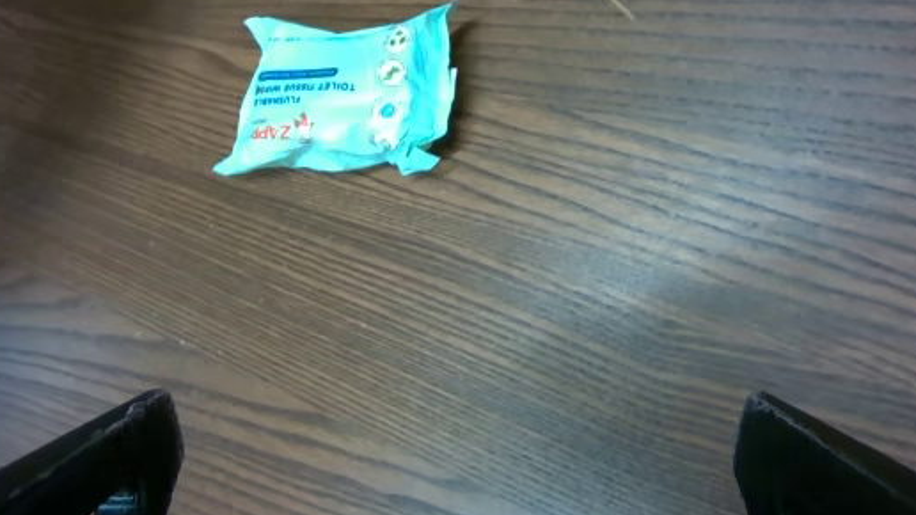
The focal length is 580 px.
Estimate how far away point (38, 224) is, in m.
0.358
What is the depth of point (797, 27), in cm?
21.6
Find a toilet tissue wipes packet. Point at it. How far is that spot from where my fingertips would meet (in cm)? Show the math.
Where the fingertips would meet: at (453, 424), depth ≈ 9.5 cm
Toilet tissue wipes packet: at (350, 93), depth ≈ 25.2 cm
Forward = object depth − fingertip depth = 25.2 − 9.5 = 15.7 cm
Right of the fingertips ≈ -4.5 cm
Down from the fingertips ≈ -8.7 cm
Total distance = √(forward² + right² + down²) = √(15.7² + (-4.5)² + (-8.7)²) = 18.5 cm
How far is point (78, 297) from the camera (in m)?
0.339
